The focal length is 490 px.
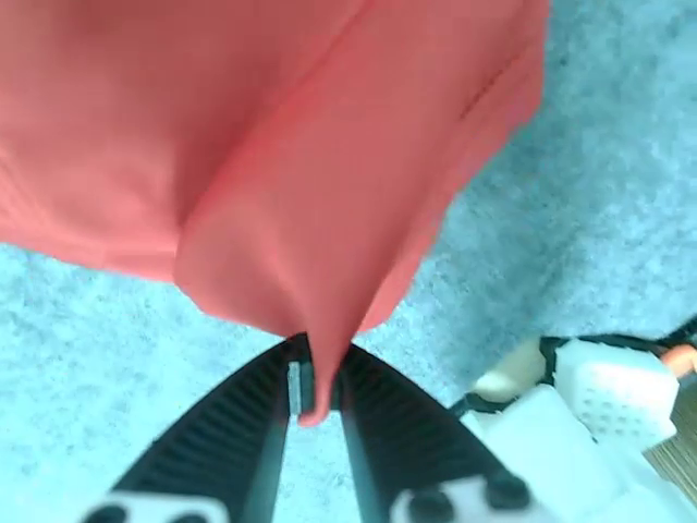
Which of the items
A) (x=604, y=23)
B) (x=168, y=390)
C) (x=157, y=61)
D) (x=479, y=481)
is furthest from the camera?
(x=168, y=390)

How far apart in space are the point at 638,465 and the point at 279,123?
0.214m

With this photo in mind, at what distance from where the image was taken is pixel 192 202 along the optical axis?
14.0 cm

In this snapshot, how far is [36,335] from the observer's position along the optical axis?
0.548 ft

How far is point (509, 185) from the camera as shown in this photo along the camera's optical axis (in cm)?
17.3

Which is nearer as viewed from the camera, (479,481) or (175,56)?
(479,481)

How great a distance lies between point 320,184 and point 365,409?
0.200 feet

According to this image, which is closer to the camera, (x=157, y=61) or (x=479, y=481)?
(x=479, y=481)

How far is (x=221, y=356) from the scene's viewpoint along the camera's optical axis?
18.6 cm

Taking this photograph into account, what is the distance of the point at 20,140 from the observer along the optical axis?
12.7cm

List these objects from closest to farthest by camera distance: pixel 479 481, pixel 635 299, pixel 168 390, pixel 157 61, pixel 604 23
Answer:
pixel 479 481, pixel 157 61, pixel 604 23, pixel 168 390, pixel 635 299

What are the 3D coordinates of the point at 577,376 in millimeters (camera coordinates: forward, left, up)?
(211, -99, -49)

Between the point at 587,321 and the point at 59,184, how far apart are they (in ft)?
0.664

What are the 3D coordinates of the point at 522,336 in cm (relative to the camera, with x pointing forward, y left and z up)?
(20.8, -7.4, -3.1)

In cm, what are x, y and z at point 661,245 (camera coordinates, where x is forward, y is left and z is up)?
(20.0, -12.8, 0.7)

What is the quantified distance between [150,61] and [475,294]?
13.7cm

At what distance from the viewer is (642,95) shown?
164 mm

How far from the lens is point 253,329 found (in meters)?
0.182

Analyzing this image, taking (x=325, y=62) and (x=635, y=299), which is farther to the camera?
(x=635, y=299)

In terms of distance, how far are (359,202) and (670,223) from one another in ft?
0.452

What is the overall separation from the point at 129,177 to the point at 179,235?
0.021 meters

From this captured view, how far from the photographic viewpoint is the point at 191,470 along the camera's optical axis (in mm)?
84

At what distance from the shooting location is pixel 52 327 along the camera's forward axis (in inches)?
6.57
